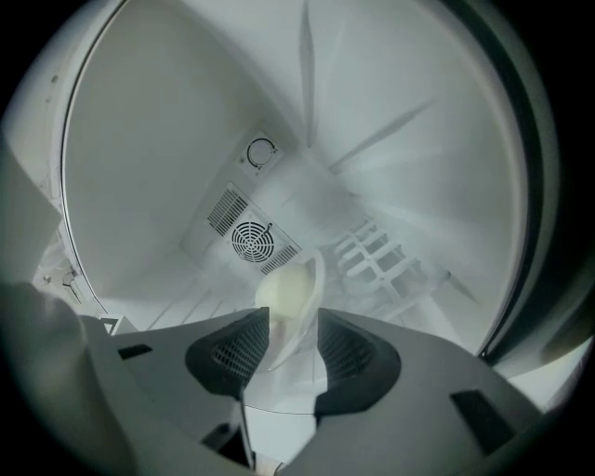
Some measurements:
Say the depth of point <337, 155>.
~10.4 centimetres
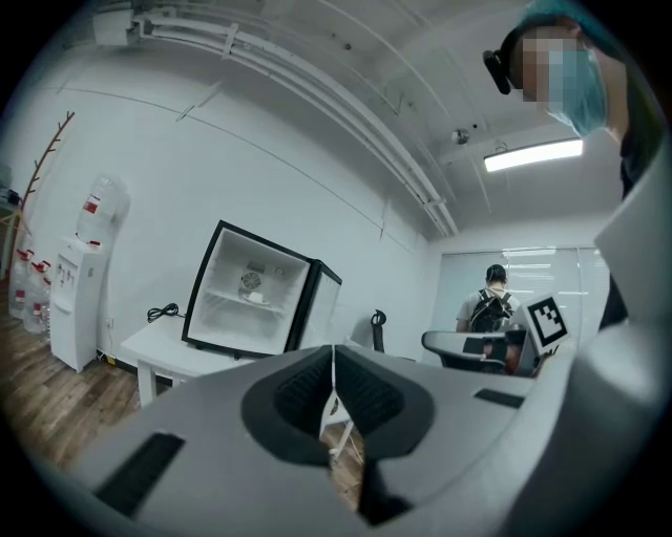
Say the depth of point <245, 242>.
~58.5 centimetres
